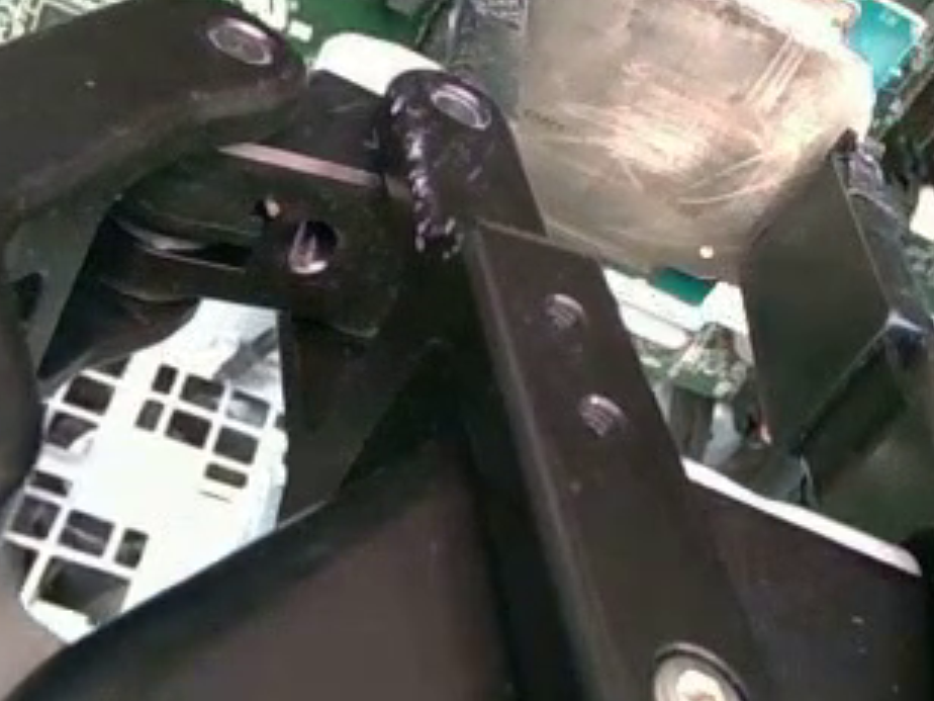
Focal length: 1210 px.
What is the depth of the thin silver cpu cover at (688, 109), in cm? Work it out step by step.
Real size: about 3.9 cm
Endpoints: (526, 28), (808, 169)
Apparent size = sqrt((808 - 526)^2 + (169 - 28)^2) = 315 px
Distance = focal length * real size / apparent size = 1210 * 3.9 / 315 = 15.0 cm
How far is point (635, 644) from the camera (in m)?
0.06
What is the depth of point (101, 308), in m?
0.10
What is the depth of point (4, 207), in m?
0.07
